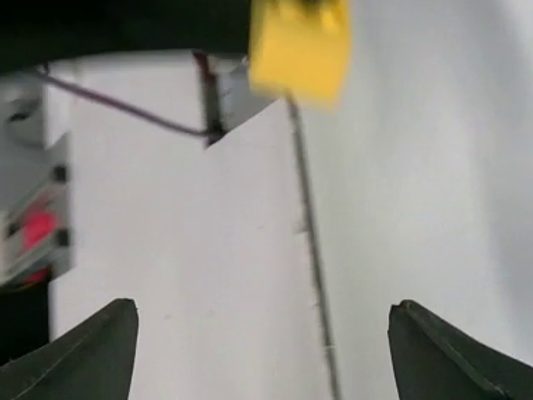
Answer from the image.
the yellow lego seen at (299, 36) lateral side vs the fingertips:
Right
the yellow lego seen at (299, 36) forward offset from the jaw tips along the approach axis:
9 centimeters
